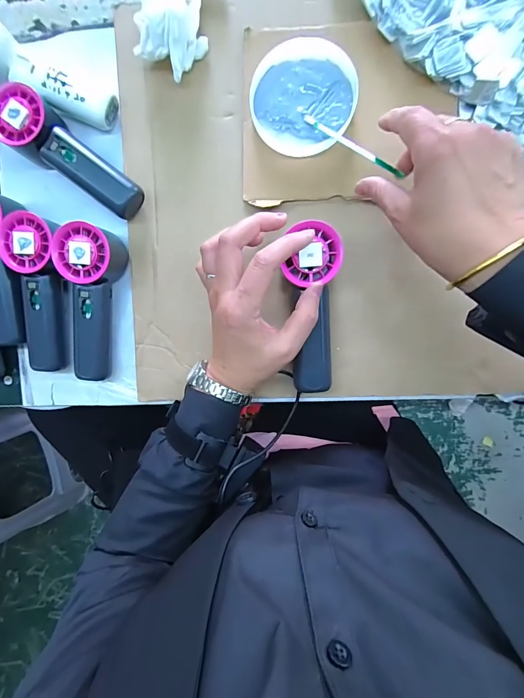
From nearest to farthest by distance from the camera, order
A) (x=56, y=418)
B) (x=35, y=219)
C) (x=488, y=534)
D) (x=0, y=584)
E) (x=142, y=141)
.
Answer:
1. (x=488, y=534)
2. (x=35, y=219)
3. (x=142, y=141)
4. (x=56, y=418)
5. (x=0, y=584)

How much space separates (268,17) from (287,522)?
18.23 inches

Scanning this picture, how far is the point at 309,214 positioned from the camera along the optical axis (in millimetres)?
357

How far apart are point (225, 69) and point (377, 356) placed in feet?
1.09

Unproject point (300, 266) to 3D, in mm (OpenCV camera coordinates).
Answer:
(33, -73, 315)

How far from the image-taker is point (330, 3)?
13.77 inches

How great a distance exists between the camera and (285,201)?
14.13 inches

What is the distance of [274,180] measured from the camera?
0.36 m

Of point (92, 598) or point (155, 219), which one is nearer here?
point (92, 598)

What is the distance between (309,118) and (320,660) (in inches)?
16.44

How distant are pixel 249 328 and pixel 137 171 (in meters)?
0.23

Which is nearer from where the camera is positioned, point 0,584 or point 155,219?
point 155,219

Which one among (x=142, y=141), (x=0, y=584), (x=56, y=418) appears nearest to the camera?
(x=142, y=141)

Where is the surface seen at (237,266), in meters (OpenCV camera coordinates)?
(-0.021, -0.068, 0.288)

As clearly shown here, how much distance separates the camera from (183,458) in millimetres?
318

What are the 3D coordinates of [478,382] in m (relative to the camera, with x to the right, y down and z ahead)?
(0.213, 0.033, 0.353)

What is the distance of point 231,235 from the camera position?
279mm

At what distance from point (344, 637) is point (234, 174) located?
0.38 m

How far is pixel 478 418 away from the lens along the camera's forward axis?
1.08m

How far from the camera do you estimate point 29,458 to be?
3.960ft

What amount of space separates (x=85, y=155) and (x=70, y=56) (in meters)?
0.11

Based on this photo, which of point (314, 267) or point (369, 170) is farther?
point (369, 170)

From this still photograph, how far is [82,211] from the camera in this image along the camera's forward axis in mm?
366
